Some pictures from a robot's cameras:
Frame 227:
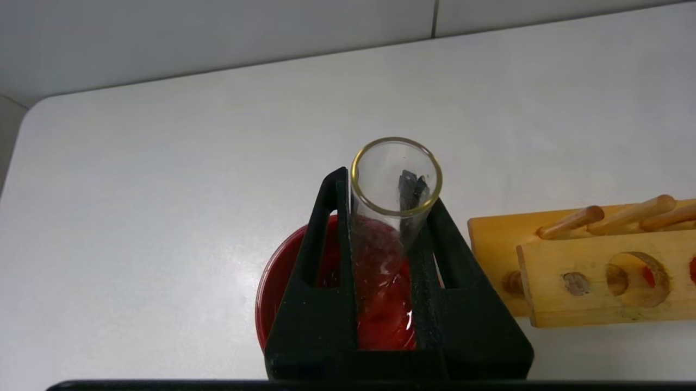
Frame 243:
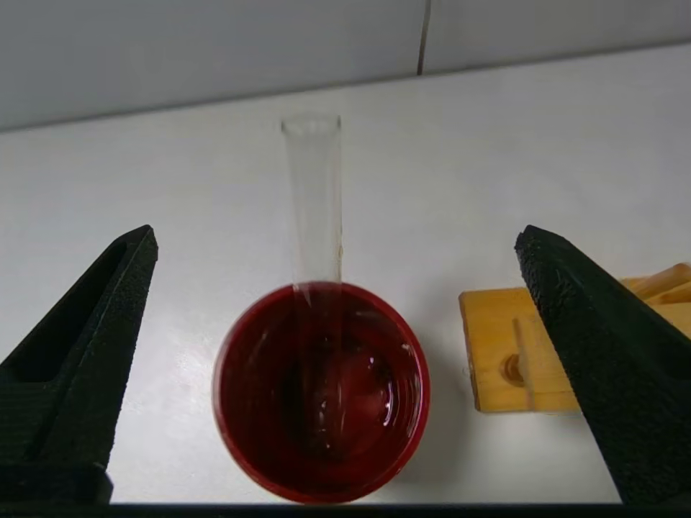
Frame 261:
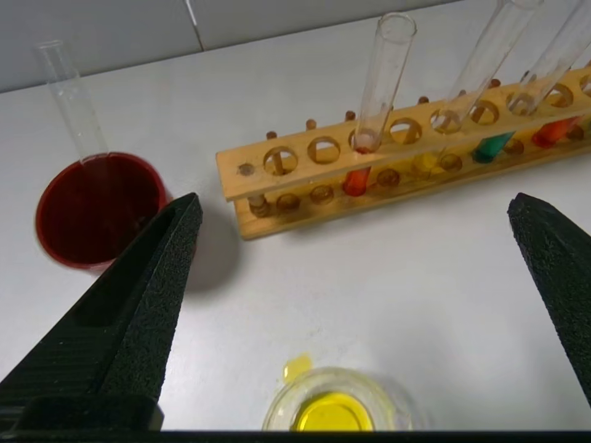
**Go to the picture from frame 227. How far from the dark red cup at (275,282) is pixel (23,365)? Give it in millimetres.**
247

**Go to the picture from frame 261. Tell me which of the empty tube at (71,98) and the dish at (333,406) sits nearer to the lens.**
dish

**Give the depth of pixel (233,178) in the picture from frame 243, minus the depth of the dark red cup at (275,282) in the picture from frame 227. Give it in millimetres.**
144

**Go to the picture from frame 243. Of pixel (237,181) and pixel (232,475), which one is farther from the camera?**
pixel (237,181)

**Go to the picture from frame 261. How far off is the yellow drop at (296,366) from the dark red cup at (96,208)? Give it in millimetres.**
190

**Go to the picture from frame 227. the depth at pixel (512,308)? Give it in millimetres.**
209

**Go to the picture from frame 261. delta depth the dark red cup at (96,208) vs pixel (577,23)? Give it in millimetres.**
95

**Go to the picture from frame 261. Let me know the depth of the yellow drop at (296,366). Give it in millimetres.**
303

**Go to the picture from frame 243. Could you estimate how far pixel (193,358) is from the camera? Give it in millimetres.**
272

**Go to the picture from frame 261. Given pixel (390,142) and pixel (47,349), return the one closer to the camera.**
pixel (47,349)

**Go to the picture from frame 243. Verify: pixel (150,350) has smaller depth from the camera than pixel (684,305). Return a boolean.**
false

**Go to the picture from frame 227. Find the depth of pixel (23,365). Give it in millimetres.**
263

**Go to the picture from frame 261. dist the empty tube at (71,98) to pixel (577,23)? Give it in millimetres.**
428

